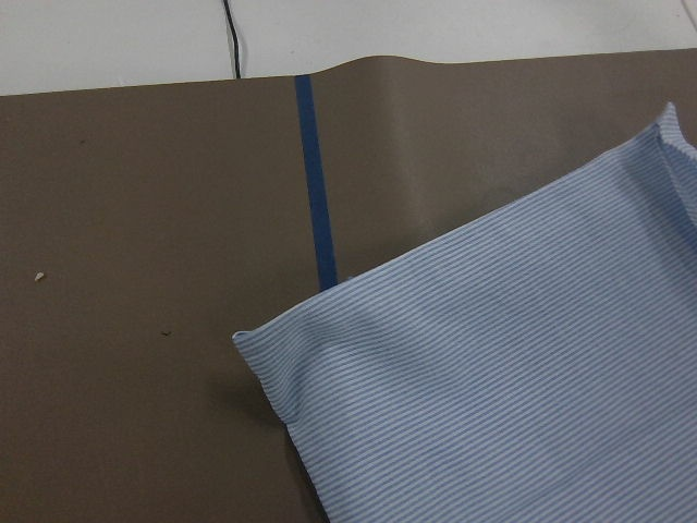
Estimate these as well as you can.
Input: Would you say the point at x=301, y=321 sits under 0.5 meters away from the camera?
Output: Yep.
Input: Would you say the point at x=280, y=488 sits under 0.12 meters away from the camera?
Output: Nope.
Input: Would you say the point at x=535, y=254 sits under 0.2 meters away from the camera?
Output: Nope.
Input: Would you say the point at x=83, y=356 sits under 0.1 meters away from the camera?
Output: Nope.
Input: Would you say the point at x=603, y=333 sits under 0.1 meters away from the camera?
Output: Nope.
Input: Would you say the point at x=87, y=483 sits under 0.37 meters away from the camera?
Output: Yep.
